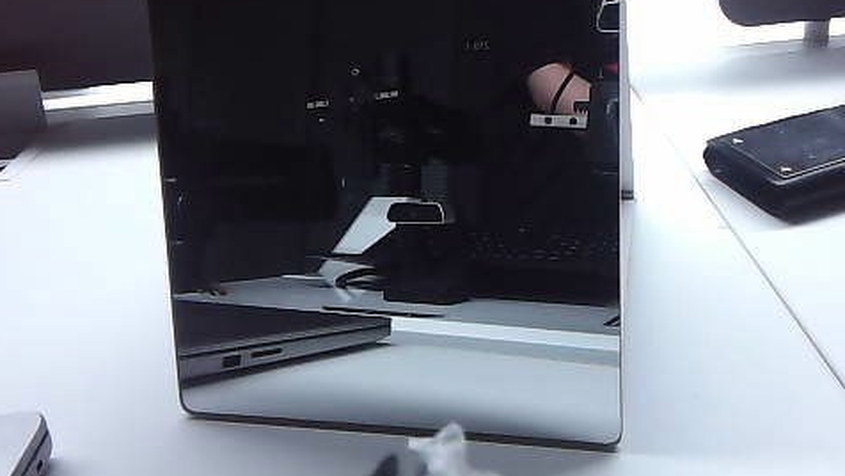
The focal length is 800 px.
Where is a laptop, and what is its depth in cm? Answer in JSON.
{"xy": [224, 338], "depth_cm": 34.7}
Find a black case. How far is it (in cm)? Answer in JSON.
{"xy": [797, 164], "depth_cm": 48.6}
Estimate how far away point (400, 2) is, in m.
0.31
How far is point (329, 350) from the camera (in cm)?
33.8
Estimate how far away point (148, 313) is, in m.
0.44
